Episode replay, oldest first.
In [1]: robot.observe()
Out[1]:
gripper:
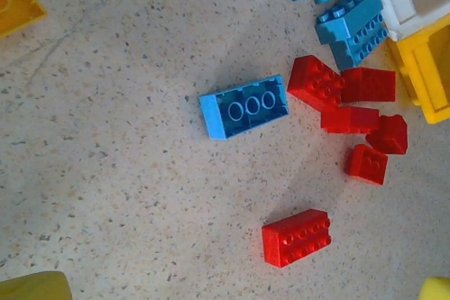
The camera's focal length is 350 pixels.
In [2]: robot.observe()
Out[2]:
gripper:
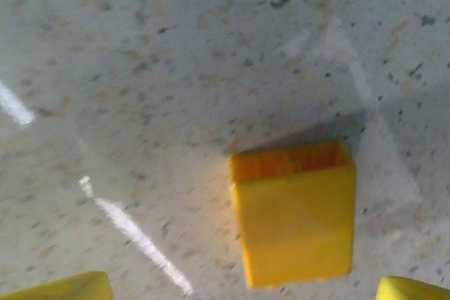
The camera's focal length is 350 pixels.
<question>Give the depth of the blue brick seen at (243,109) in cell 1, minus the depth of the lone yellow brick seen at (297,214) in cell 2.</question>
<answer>6.1 inches</answer>
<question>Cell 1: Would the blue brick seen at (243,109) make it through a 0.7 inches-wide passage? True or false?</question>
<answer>false</answer>
